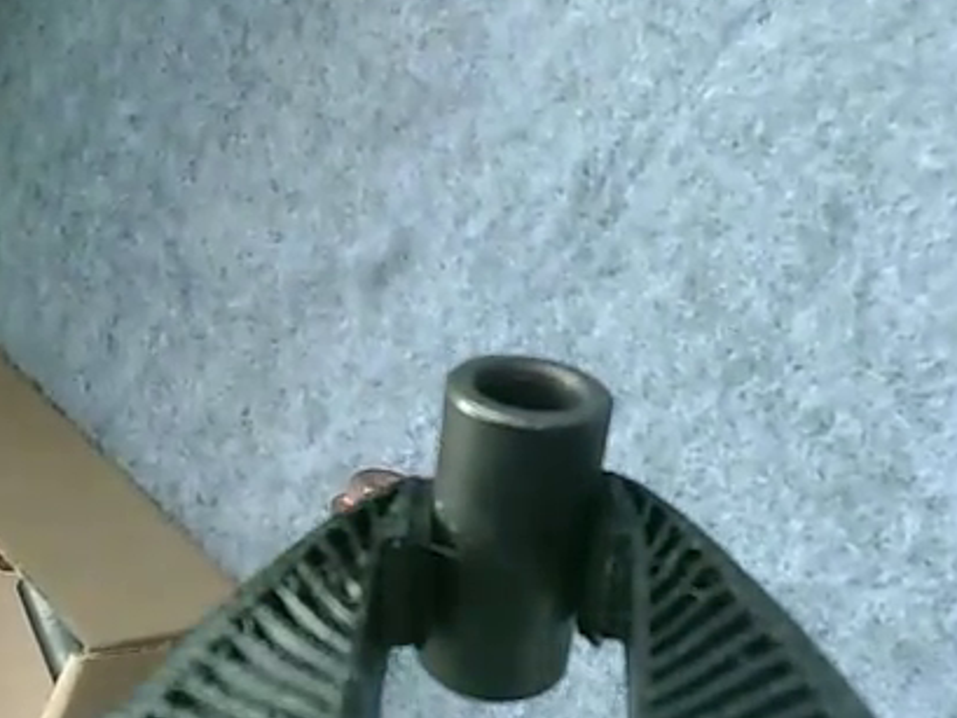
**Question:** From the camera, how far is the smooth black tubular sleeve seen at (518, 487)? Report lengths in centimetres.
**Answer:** approximately 11.1cm

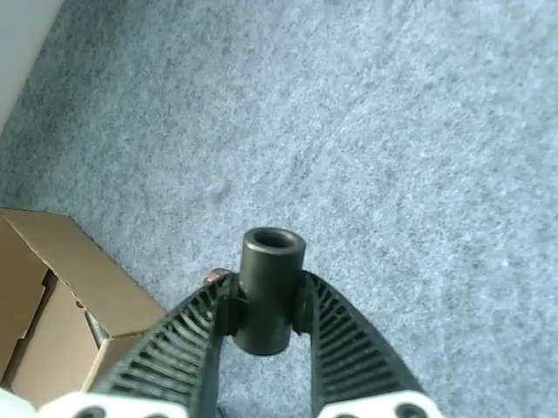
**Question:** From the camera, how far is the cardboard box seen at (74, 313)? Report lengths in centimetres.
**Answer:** approximately 29.4cm

